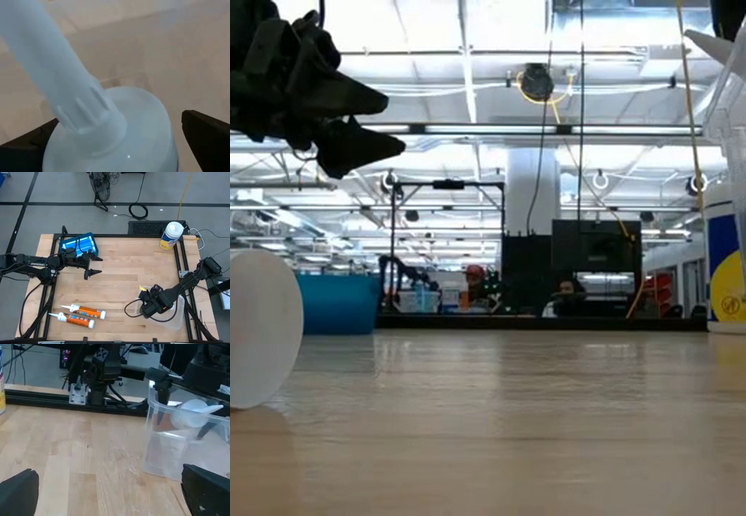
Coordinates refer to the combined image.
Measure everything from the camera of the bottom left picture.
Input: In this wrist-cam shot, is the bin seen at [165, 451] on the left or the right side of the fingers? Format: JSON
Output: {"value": "right"}
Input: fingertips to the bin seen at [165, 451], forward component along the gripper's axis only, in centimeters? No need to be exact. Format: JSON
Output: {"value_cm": 26}
